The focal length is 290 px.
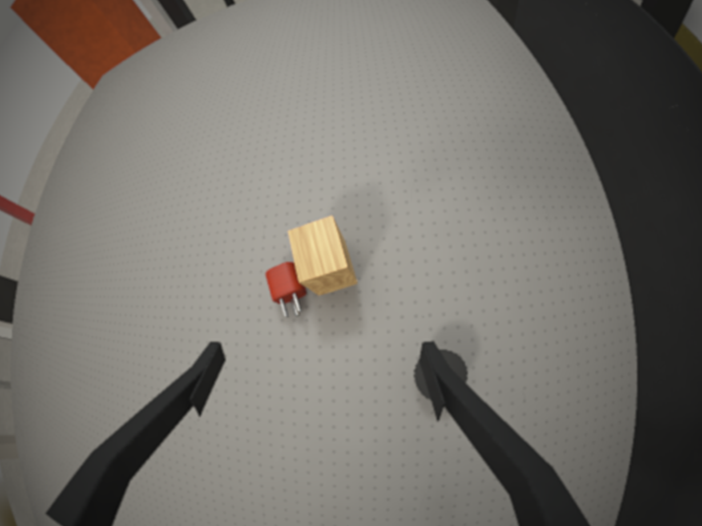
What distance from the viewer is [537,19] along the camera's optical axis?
45.3cm

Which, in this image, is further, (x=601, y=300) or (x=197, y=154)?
(x=197, y=154)

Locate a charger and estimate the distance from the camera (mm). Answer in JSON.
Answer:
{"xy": [286, 286], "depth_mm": 240}

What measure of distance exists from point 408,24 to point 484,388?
52.2cm

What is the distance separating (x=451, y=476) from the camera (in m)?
0.196

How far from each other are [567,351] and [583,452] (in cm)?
10.8

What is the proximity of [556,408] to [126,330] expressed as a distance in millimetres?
479

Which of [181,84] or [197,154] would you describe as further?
[181,84]

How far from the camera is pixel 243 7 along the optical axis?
50.1cm

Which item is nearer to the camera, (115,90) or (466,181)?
(466,181)

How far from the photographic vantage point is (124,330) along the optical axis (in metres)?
0.288

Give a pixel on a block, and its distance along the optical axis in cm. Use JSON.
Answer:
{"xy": [322, 257], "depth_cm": 21.2}

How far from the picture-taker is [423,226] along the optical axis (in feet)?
0.867

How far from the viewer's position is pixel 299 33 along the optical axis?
40.0cm

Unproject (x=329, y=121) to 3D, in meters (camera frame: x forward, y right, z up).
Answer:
(0.320, -0.025, 0.168)

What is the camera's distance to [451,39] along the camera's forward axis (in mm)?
342

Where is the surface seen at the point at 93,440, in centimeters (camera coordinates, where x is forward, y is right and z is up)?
(25.0, -37.0, -26.0)

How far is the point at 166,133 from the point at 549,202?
0.541 meters

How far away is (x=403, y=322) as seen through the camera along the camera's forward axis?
24.3cm
